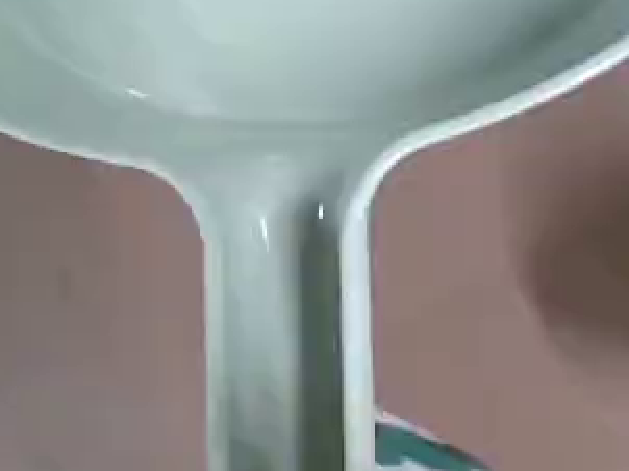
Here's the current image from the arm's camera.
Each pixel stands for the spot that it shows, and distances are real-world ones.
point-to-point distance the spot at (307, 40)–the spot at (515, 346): 32.0 centimetres.
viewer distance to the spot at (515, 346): 47.3 centimetres.
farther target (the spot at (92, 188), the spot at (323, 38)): The spot at (92, 188).
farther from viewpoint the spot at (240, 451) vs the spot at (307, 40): The spot at (307, 40).
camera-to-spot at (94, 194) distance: 51.6 centimetres.
